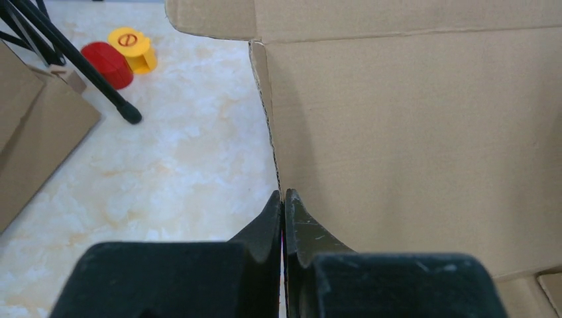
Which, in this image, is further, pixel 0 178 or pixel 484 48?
pixel 0 178

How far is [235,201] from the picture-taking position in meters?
0.307

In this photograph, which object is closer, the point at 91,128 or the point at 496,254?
the point at 496,254

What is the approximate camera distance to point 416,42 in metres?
0.193

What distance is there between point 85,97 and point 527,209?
0.481m

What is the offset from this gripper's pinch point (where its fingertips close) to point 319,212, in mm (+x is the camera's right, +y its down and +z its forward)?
(22, 16, 40)

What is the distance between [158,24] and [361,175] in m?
0.412

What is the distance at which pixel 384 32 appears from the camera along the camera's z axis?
18.9 centimetres

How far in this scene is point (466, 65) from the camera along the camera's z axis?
0.200 m

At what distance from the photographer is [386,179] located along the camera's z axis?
0.644 feet

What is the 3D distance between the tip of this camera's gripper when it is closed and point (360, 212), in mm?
70

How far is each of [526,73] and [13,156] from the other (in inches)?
17.13

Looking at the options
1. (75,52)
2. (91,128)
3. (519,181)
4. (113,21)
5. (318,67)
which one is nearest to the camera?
(318,67)

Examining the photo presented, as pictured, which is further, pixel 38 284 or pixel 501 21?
pixel 38 284

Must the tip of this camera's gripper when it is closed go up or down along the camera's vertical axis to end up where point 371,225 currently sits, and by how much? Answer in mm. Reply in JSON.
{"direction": "down", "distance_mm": 26}

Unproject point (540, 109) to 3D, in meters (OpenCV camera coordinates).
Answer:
(0.191, -0.037, 0.213)

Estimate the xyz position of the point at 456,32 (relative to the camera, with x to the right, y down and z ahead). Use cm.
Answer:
(11.9, -8.9, 19.7)

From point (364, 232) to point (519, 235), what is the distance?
0.132m

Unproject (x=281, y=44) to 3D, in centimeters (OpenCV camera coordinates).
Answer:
(-0.2, -7.1, 17.8)

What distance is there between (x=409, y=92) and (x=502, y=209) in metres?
0.118

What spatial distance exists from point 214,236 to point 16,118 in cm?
20.8

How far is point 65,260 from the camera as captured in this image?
26.9cm

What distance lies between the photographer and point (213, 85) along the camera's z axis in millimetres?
385

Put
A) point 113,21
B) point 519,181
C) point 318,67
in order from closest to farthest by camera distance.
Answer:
point 318,67 < point 519,181 < point 113,21

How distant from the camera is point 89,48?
0.361m

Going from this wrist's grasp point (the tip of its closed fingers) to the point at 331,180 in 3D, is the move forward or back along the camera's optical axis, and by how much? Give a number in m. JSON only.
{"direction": "forward", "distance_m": 0.040}

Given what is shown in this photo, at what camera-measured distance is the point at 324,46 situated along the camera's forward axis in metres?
0.183
